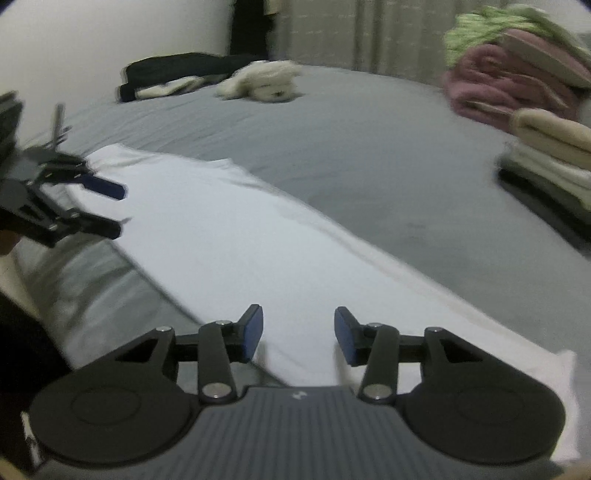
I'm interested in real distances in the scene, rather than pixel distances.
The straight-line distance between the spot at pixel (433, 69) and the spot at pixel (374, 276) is 242 cm.
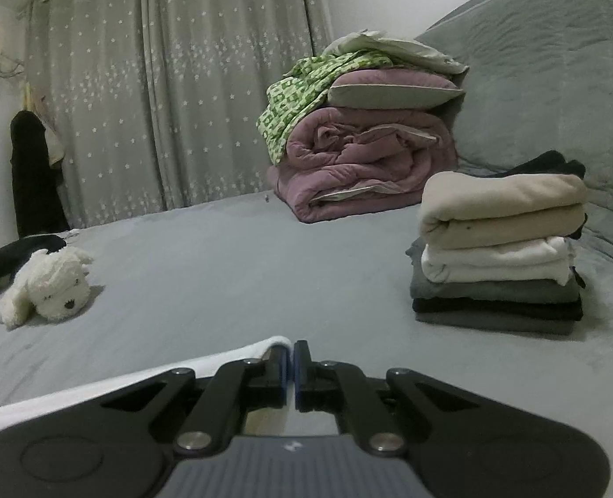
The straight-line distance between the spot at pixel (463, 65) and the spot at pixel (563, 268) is 85 cm.
